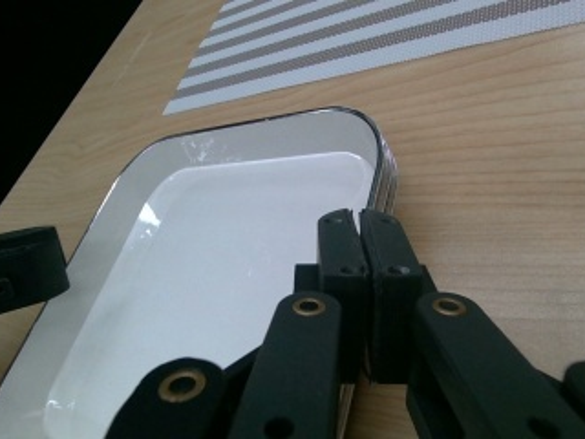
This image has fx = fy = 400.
Say whether the surface at (x=19, y=256) sits closer to the lens than the surface at (x=196, y=165) does.
[A] No [B] Yes
[B] Yes
Tell me the distance from the viewpoint to the tray at (x=209, y=238).
[A] 84.6 cm [B] 40.4 cm [C] 177.1 cm [D] 19.3 cm
[D] 19.3 cm
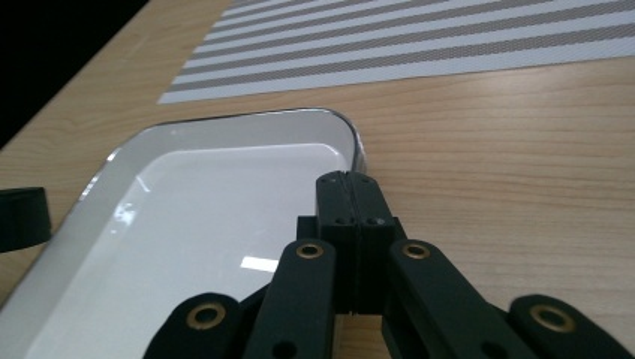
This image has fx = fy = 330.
Say whether the surface at (x=565, y=42) sits closer to the lens than the placemat at (x=420, y=45) does.
[A] Yes [B] No
[A] Yes
Tell me the distance from the viewpoint to the surface at (x=465, y=299).
[A] 10.4 cm [B] 5.5 cm [C] 19.8 cm [D] 37.6 cm
[B] 5.5 cm
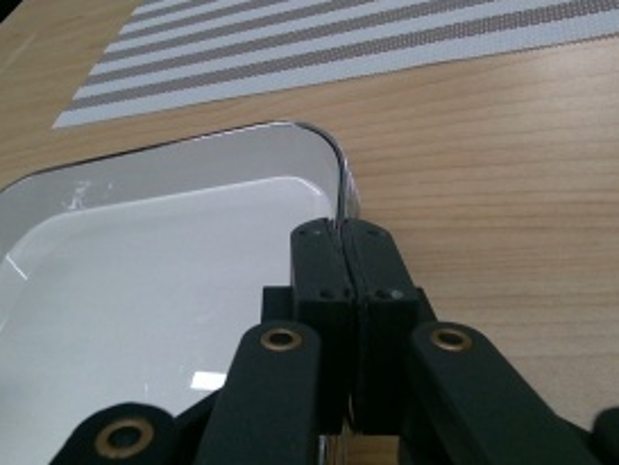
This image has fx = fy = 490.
Say whether the surface at (x=490, y=248) sits closer to the lens than the tray at (x=157, y=153) does.
[A] Yes [B] No
[A] Yes
Tell me the distance from the viewpoint to the surface at (x=352, y=252).
[A] 4.3 cm [B] 9.0 cm
[B] 9.0 cm
